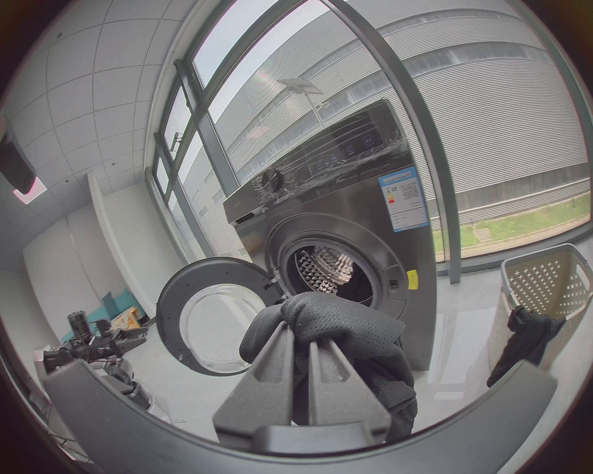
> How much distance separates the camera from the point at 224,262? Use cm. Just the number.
48.0
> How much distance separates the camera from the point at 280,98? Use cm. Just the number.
87.4
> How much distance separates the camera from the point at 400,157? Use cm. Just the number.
22.3
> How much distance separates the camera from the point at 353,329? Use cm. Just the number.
7.1
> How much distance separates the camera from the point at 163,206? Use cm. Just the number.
290.2
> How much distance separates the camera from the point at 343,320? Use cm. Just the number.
7.3
